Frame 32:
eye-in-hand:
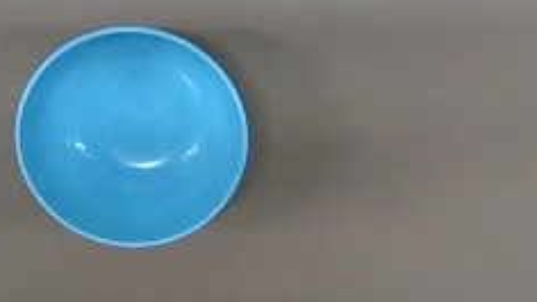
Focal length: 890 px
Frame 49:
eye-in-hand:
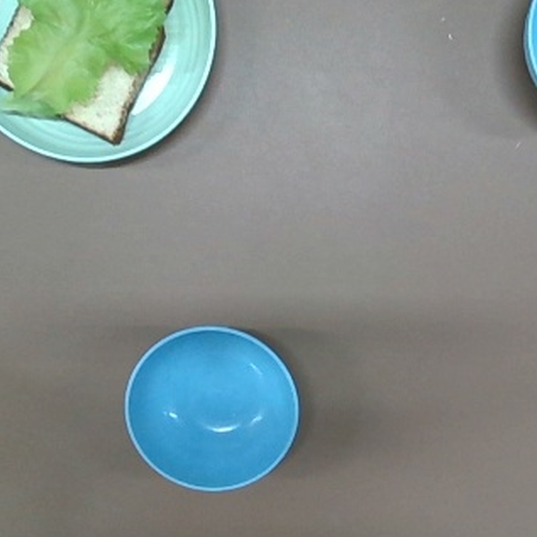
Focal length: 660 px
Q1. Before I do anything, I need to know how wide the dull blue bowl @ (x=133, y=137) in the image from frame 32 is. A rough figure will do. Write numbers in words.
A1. fourteen centimetres

